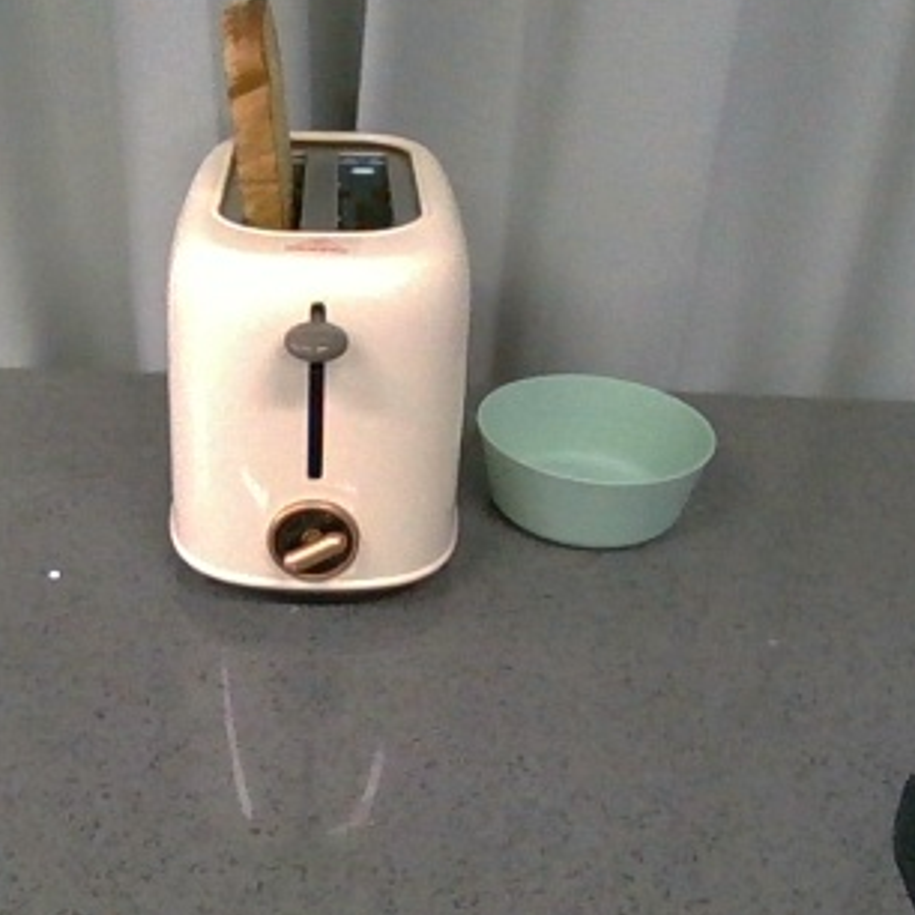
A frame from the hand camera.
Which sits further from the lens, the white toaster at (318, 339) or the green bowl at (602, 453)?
The green bowl.

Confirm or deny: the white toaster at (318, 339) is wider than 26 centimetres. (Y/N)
N.

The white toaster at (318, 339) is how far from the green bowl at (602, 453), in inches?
Around 10.6 inches.

